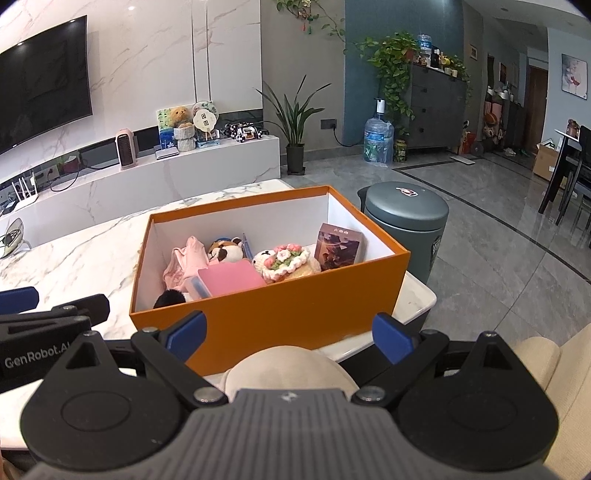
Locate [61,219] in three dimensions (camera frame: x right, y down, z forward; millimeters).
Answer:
(-1349, -172, 1213)

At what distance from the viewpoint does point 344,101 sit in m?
2.074

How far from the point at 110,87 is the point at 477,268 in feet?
7.202

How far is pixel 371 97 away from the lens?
215.4cm

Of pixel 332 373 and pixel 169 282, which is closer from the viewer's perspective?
pixel 332 373

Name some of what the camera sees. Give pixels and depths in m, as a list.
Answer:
- crocheted flower cake (287, 259): 0.327 m
- beige rounded cushion (289, 370): 0.213 m
- grey lidded bin (407, 218): 0.614 m
- small dark card box (338, 246): 0.353 m
- pink case (231, 279): 0.309 m

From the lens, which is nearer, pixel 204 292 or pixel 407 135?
pixel 204 292

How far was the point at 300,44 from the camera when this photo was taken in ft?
5.394

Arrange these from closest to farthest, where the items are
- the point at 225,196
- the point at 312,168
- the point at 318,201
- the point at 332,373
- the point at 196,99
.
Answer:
the point at 332,373 → the point at 318,201 → the point at 225,196 → the point at 196,99 → the point at 312,168

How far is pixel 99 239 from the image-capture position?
1.720 feet

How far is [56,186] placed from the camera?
1.225 m

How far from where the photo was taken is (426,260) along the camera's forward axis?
0.681 meters

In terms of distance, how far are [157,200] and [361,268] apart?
1544 millimetres

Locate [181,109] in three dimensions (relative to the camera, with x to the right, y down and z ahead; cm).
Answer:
(-67.2, -85.6, 145.0)

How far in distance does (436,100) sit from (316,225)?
259.9cm

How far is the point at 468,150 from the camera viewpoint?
2771 millimetres

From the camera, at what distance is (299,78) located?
180.1 centimetres

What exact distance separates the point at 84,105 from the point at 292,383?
175.5cm
